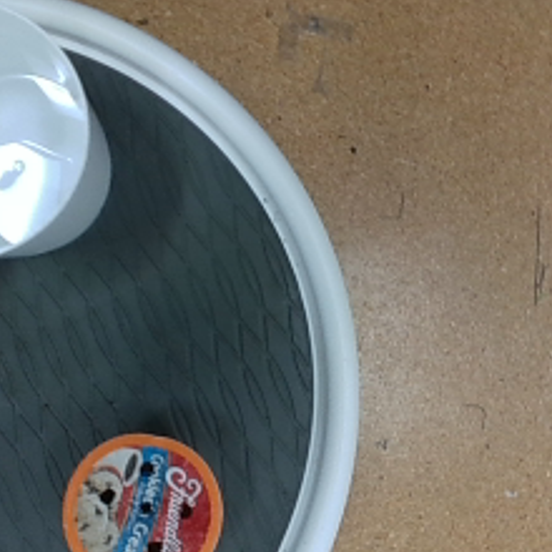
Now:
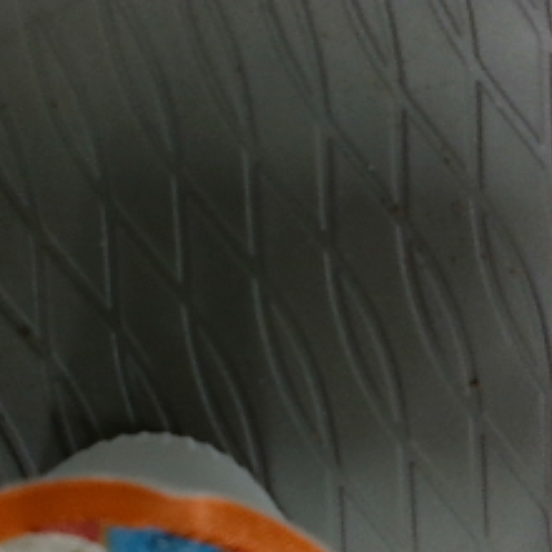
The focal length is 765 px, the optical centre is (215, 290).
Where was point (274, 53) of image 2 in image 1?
[196, 307]
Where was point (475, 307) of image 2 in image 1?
[268, 391]
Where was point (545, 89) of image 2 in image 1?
[288, 317]
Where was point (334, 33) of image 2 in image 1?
[216, 300]
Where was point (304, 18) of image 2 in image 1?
[206, 295]
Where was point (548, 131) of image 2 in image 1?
[289, 331]
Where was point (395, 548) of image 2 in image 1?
[243, 479]
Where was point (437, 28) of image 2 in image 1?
[250, 298]
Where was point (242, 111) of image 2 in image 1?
[185, 326]
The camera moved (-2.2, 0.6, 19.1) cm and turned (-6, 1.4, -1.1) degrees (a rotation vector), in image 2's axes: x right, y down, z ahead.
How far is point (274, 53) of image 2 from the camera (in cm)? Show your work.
In image 1: (196, 307)
Lens distortion: small
Without the rotation = (196, 307) rotated by (6, -1.4, 1.1) degrees = (178, 226)
Disparity in y = 226 - 53 = 173 px
Pixels from centre = 226 - 290 = -64 px
Depth = (focal length * move down - pixels from centre * move ahead) / disparity = (765 * 0.6 - (-64) * 19.1) / 173 = (459 - (-1222.4)) / 173 = 1681.4 / 173 = 9.7 cm
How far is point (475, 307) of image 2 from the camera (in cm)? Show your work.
In image 1: (268, 391)
Lens distortion: small
Without the rotation = (268, 391) rotated by (6, -1.4, 1.1) degrees = (248, 311)
Disparity in x = 248 - 475 = -227 px
Pixels from centre = 248 - 215 = 33 px
Depth = (focal length * move right - pixels from centre * move ahead) / disparity = (765 * (-2.2) - 33 * 19.1) / (-227) = (-1683 - 630.3) / (-227) = -2313.3 / (-227) = 10.2 cm
